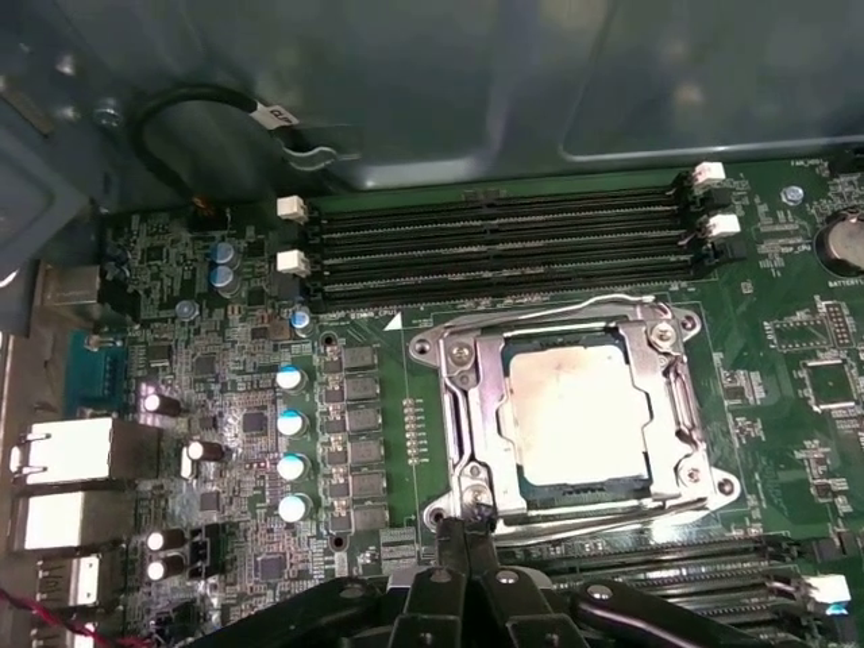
Determine the physical width of the cpu at (579, 412). (in millimetres)
48 mm
